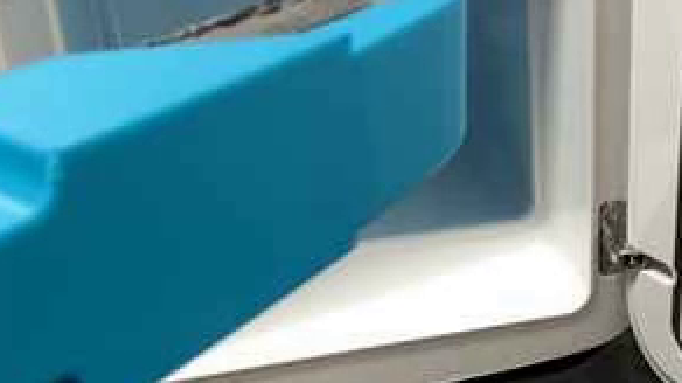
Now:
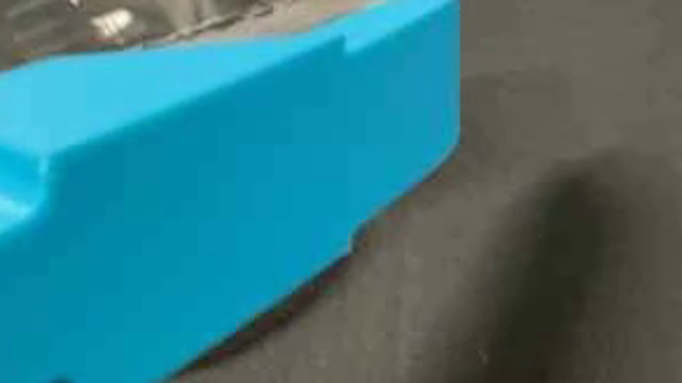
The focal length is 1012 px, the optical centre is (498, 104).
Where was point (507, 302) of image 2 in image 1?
out of view
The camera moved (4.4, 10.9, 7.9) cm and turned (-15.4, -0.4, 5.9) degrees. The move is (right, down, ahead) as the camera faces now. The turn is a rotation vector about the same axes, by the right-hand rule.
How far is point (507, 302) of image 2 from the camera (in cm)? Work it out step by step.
Match in image 1: out of view, so can't triangulate
Depth ≈ 19.5 cm
